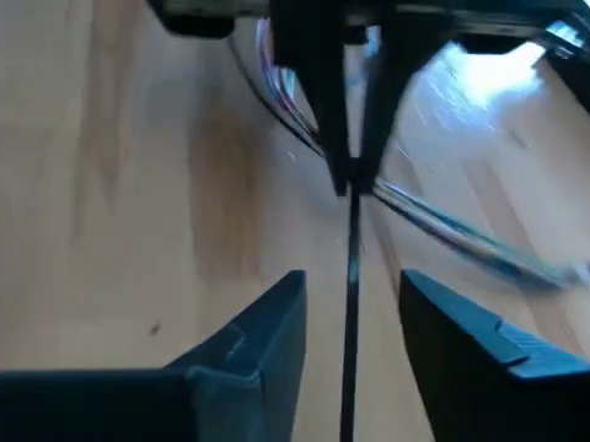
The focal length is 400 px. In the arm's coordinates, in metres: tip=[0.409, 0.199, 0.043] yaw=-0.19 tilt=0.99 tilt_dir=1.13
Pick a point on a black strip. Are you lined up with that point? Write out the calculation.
Black strip: at (350, 283)
Where the gripper would land, going straight down: (288, 346)
Error right in the picture ≈ 0.028 m
Error up in the picture ≈ 0.032 m
Picture right, in the arm's axes = (cos(yaw), sin(yaw)) = (cos(-0.19), sin(-0.19)) = (0.982, -0.189)
Picture up, in the arm's axes = (-sin(yaw), cos(yaw)) = (0.189, 0.982)
Move = error right * picture right + error up * picture up = 0.028 * (0.982, -0.189) + 0.032 * (0.189, 0.982) = (0.034, 0.026) m
New position = tip + move = (0.409, 0.199) + (0.034, 0.026) = (0.443, 0.225) m
Distance to move = sqrt(0.034^2 + 0.026^2) = 0.043 m
Lined up (within 0.02 m)? 0.043 >= 0.02, so no
